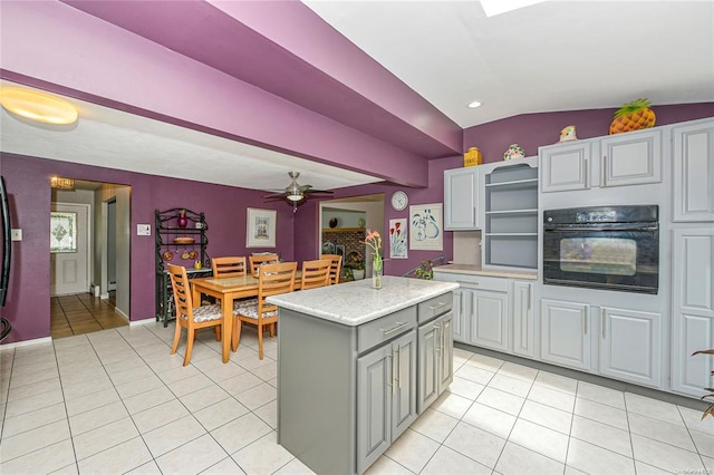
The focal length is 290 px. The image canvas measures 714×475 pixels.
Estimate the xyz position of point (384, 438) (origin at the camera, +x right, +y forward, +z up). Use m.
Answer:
(0.15, 1.62, -1.11)

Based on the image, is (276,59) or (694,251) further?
(694,251)

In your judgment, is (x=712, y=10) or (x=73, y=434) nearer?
(x=712, y=10)

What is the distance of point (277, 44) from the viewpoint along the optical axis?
1472mm

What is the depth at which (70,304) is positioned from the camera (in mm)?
5270

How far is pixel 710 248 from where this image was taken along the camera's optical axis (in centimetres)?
207

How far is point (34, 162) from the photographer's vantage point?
11.2 feet

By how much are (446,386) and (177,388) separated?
2.21 metres

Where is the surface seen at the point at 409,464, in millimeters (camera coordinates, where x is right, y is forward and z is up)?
(300, 1653, -1285)

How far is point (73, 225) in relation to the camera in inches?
240

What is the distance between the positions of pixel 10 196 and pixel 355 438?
14.9 feet

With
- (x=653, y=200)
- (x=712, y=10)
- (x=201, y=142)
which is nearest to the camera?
(x=712, y=10)

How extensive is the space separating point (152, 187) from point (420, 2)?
450cm

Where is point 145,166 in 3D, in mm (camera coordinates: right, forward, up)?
(-2812, 3885, 942)

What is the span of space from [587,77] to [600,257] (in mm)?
1456

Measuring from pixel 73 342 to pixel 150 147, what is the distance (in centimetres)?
255

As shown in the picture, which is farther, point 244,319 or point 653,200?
point 244,319

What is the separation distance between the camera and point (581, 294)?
255cm

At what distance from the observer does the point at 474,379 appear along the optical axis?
2633mm

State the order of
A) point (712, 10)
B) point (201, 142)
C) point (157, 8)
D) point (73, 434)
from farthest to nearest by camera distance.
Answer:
point (201, 142)
point (73, 434)
point (712, 10)
point (157, 8)

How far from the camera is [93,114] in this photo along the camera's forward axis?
6.92ft

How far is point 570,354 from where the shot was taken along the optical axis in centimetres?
260

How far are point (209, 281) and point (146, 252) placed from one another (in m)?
1.72
